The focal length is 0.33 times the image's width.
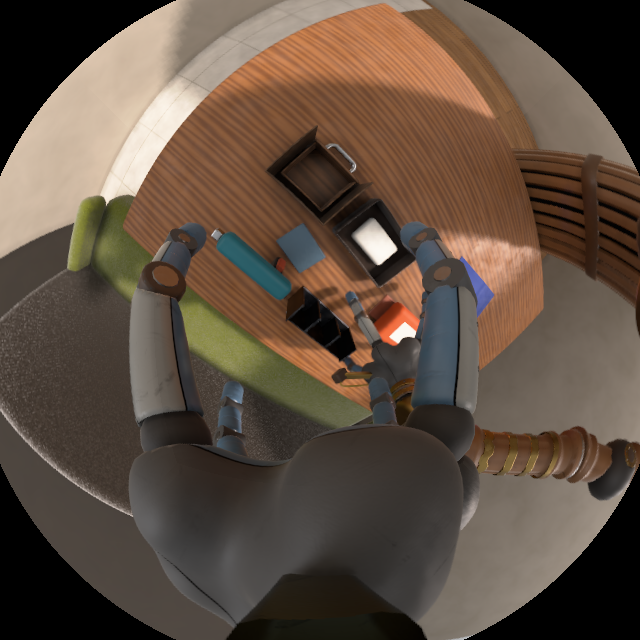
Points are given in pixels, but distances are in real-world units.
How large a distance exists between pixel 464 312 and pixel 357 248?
0.38 metres

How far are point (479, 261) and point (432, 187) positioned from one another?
0.813 ft

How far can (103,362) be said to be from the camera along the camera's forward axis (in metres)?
0.47

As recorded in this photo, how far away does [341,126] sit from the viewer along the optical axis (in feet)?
0.91

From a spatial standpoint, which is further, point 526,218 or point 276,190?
point 526,218

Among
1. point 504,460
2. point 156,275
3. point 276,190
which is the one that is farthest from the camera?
point 276,190

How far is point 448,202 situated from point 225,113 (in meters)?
0.51

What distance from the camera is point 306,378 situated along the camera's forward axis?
1.05 meters

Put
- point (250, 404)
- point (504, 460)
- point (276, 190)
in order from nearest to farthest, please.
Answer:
1. point (504, 460)
2. point (276, 190)
3. point (250, 404)

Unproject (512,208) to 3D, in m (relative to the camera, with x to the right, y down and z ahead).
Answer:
(0.538, -0.311, 0.355)

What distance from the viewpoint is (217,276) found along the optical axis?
424 mm

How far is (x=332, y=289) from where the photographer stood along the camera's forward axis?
465mm

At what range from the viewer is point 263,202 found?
13.88 inches

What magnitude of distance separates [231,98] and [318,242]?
1.214 ft

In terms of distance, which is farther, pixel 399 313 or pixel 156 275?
pixel 399 313

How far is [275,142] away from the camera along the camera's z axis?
28.9 centimetres

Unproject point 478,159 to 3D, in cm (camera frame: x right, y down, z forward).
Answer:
(37.7, -38.2, 29.6)

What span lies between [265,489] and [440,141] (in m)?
0.56

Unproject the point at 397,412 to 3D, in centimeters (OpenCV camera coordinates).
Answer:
(11.7, 14.0, 28.4)

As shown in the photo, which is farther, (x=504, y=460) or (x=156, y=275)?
(x=504, y=460)

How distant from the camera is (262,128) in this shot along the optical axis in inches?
10.58

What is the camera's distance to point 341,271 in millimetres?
444

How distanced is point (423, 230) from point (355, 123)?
0.36m
